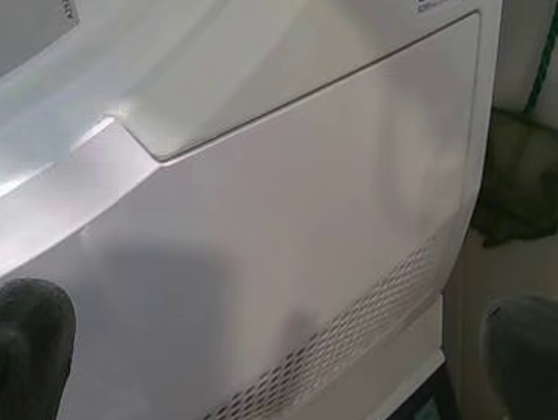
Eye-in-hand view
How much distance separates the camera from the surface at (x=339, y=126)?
0.238 m
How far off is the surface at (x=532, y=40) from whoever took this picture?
0.432 m
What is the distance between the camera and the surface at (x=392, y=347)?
0.380 m
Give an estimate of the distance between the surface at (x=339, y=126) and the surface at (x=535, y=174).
0.273 m
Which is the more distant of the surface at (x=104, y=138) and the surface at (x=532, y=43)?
the surface at (x=532, y=43)
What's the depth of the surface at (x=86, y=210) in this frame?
0.169 m
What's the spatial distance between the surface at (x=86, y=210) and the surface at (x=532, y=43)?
0.360 m
